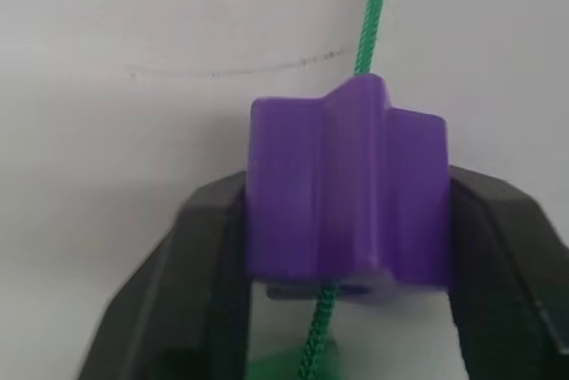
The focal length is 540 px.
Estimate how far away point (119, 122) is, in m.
0.115
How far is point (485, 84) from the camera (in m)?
0.110
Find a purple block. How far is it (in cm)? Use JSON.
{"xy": [348, 179], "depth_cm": 7.5}
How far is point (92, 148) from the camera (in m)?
0.114
